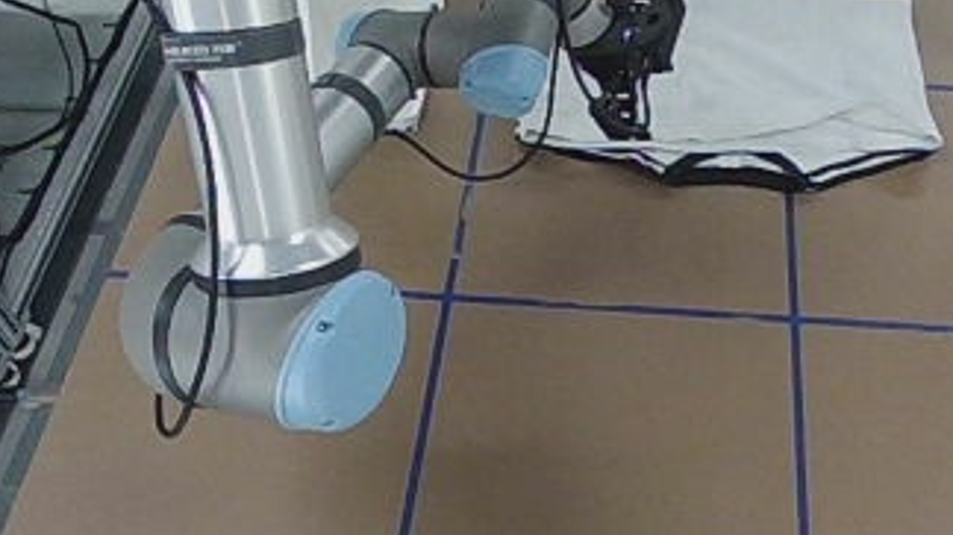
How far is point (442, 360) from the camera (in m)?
1.209
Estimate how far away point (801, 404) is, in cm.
117.8
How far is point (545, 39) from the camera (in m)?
1.023
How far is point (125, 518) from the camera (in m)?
1.094
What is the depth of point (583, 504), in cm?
110.5
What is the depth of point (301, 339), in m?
0.722
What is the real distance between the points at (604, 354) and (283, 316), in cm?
53.3
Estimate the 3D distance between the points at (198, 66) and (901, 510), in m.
0.785
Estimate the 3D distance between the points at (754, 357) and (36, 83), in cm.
202.7
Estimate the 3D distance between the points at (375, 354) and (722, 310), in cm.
56.0
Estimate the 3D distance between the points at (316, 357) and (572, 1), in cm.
51.7
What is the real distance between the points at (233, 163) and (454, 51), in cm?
37.2
